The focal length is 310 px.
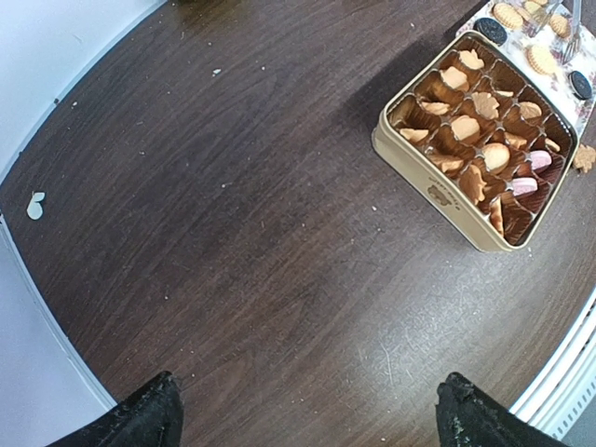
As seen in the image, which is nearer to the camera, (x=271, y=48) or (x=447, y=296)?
(x=447, y=296)

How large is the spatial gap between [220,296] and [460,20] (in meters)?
0.462

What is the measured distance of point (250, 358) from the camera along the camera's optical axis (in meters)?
0.292

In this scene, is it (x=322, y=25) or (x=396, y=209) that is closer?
(x=396, y=209)

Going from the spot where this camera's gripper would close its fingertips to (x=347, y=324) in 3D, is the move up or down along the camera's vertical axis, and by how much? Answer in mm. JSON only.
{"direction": "down", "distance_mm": 35}

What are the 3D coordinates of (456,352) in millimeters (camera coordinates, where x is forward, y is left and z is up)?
(287, -158, -125)

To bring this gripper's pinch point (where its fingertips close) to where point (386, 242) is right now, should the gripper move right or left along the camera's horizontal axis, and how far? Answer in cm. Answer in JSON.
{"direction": "right", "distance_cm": 7.7}

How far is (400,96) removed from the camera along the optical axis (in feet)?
0.840

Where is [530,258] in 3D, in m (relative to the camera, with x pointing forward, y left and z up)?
(0.294, -0.255, -0.029)

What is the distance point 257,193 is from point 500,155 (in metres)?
0.248

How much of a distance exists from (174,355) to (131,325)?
0.195 ft

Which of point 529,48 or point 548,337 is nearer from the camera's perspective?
point 548,337

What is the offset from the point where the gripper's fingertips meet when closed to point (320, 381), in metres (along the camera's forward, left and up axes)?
(0.195, -0.013, -0.094)

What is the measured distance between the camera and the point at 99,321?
0.977 ft

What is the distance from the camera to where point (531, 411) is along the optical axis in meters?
0.275

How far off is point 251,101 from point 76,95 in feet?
0.874

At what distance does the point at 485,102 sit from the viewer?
273mm

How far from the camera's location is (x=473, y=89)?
0.892 ft

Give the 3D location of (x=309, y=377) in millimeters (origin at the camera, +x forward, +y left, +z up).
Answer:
(289, -3, -143)

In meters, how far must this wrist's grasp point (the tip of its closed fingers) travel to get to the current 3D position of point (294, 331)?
0.205

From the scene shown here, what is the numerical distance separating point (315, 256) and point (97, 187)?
0.268 metres

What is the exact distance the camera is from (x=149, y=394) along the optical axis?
0.075 metres

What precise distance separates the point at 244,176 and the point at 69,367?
12.90 inches

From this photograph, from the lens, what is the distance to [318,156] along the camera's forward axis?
310 mm

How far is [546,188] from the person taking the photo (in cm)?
25.2
